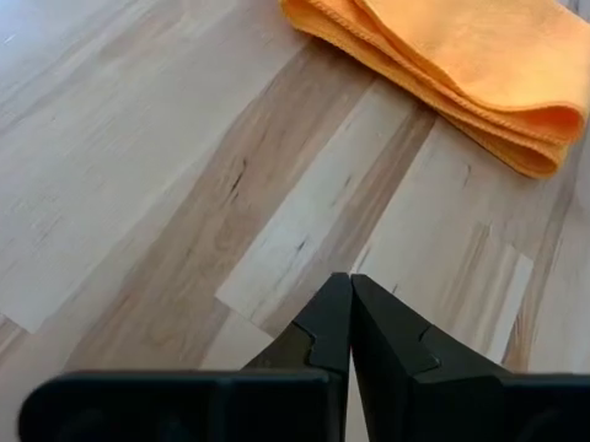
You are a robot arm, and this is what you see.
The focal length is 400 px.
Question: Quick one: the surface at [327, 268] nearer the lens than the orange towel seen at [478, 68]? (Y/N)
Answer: Y

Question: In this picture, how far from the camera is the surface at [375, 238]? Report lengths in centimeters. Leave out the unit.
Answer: 20

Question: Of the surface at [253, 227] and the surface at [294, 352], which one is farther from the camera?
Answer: surface at [253, 227]

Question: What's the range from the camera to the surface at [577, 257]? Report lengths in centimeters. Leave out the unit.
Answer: 22

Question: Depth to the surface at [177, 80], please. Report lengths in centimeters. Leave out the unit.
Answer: 20

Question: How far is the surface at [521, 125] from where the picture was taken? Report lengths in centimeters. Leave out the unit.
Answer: 22

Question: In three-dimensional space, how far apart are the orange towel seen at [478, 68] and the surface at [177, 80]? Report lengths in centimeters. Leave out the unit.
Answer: 17

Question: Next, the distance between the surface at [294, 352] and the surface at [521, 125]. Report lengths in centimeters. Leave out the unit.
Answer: 22

